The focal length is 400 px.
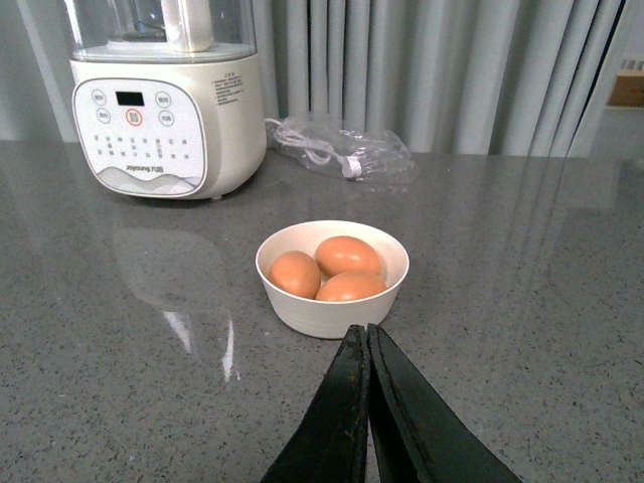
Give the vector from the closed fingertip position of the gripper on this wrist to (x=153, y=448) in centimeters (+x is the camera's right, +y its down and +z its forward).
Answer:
(-10.4, 9.2, 12.5)

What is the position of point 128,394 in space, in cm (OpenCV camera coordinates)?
(-12.5, 9.6, 25.6)

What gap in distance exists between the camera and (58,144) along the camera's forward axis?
2.335 feet

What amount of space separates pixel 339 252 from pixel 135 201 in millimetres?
310

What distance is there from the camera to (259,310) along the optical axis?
0.329 m

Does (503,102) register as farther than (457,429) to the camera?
Yes

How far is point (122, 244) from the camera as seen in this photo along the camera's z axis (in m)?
0.418

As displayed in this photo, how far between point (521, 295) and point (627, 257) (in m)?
0.152

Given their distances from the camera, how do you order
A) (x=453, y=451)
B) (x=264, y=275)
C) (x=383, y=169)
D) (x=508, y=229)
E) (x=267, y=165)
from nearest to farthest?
(x=453, y=451)
(x=264, y=275)
(x=508, y=229)
(x=383, y=169)
(x=267, y=165)

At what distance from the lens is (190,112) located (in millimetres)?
420

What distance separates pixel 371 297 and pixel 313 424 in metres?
0.208

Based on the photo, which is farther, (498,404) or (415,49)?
(415,49)

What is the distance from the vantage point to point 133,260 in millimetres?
392

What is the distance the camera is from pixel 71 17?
40.9cm

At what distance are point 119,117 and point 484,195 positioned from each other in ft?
1.503

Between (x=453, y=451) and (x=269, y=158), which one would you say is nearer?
(x=453, y=451)

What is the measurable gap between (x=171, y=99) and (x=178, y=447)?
1.101 ft

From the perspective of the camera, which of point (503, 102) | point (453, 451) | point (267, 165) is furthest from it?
point (503, 102)

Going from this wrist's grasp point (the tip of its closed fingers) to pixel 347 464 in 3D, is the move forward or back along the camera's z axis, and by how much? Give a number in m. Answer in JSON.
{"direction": "back", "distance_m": 0.042}

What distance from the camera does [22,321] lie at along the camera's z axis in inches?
12.34

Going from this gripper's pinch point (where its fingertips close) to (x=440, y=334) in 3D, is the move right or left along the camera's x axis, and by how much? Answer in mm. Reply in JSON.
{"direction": "right", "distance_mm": 82}

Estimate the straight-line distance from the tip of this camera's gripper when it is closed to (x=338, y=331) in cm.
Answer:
19.3

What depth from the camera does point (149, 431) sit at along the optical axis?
23.5 centimetres

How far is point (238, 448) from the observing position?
22.6cm

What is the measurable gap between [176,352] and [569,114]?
0.694 m

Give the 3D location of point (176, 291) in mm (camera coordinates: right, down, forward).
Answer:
(-128, 39, 350)

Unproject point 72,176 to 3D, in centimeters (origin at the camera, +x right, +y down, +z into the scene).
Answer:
(-36.5, -10.2, 58.0)
